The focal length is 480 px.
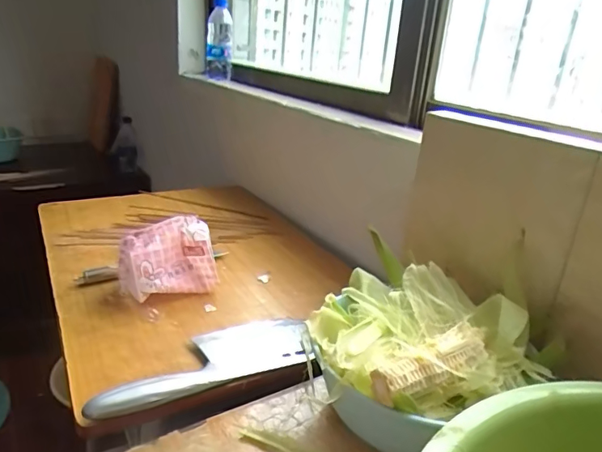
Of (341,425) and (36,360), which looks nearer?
(341,425)

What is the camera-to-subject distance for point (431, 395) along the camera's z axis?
0.357m

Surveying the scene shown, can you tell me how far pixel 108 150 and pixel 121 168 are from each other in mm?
59

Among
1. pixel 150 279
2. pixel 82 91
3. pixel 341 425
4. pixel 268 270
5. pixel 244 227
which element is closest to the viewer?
pixel 341 425

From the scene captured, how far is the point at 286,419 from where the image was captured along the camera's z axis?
42.7cm

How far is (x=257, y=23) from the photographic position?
0.852 metres

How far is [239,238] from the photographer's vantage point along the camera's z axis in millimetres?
689

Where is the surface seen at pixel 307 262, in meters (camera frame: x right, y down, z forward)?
(0.008, 0.050, 0.647)

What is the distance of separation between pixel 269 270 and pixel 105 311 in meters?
0.204

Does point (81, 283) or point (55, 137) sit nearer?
point (81, 283)

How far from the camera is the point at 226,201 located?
78.1 centimetres

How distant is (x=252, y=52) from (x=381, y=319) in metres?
0.664

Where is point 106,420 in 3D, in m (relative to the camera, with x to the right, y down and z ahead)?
(-0.155, 0.154, 0.379)

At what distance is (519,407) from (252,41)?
79.4 cm

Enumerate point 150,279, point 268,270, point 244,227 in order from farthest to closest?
point 244,227 > point 268,270 > point 150,279

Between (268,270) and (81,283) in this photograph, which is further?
(268,270)

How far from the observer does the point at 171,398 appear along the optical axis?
1.337 ft

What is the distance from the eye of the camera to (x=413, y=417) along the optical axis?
33.7 cm

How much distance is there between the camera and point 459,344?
366mm

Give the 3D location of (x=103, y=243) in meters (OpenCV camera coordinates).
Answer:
(-0.258, 0.023, 0.624)

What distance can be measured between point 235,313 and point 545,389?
332 millimetres

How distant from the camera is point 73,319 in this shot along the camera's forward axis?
0.495m

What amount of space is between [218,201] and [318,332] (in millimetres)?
432
